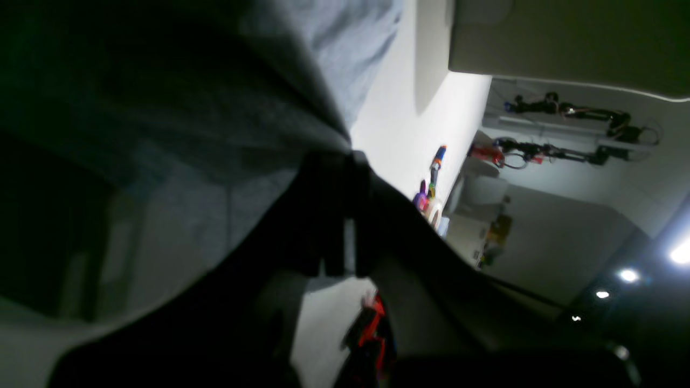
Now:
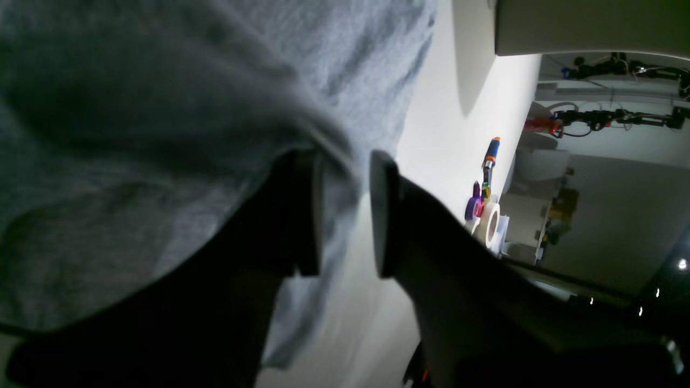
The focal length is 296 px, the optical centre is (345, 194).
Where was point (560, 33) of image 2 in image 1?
[498, 59]
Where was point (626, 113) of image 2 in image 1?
[552, 148]
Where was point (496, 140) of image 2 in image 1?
[443, 147]
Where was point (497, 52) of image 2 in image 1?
[450, 67]
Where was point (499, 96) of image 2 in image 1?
[449, 109]
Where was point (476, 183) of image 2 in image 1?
[423, 181]
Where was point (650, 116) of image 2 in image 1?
[573, 153]
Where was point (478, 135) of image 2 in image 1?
[428, 137]
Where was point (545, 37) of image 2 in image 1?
[487, 61]
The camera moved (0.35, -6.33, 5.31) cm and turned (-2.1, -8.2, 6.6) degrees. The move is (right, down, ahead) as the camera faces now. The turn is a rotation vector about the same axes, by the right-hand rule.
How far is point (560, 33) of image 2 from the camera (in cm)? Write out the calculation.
Same point in image 1: (498, 59)
Lens distortion: small
With the camera's turn undone = (498, 59) rotated by (2.1, 8.2, -6.6) degrees = (540, 12)
Shift in y = 12 − 33 = -21 px
Pixels from centre = 12 − 194 = -182 px
Depth = (focal length × move down − pixels from centre × move ahead) / shift = (296 × (-6.33) − (-182) × 5.31) / (-21) = (-1873.68 − (-966.42)) / (-21) = -907.26 / (-21) = 43.2 cm
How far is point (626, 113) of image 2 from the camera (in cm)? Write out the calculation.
Same point in image 1: (552, 148)
Lens distortion: small
With the camera's turn undone = (552, 148) rotated by (2.1, 8.2, -6.6) degrees = (616, 101)
Shift in y = 101 − 113 = -12 px
Pixels from centre = 101 − 194 = -93 px
Depth = (focal length × move down − pixels from centre × move ahead) / shift = (296 × (-6.33) − (-93) × 5.31) / (-12) = (-1873.68 − (-493.83)) / (-12) = -1379.85 / (-12) = 115.0 cm
